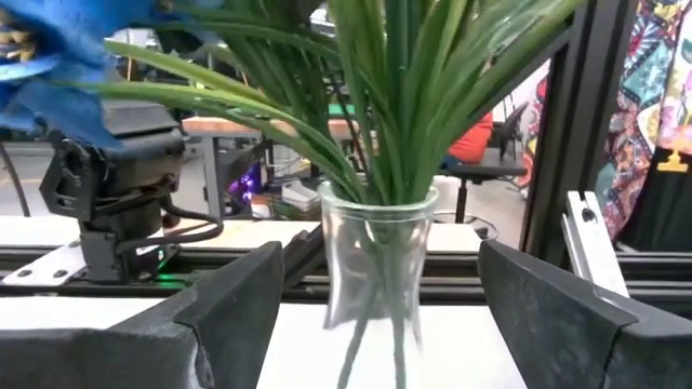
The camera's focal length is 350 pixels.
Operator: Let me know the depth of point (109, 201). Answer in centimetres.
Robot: ~27.2 centimetres
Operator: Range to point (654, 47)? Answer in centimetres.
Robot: ~197.5 centimetres
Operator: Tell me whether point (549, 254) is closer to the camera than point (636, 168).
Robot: yes
